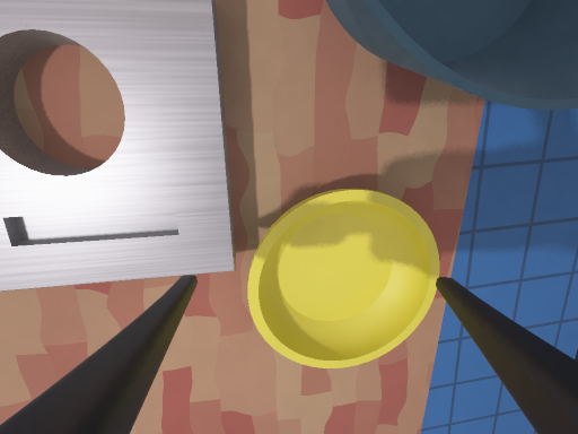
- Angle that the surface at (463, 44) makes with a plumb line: 90°
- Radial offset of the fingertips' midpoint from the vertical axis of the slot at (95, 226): 8.6 cm
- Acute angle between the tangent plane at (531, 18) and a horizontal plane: 73°
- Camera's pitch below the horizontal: 71°
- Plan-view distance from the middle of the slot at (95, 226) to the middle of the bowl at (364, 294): 11.4 cm
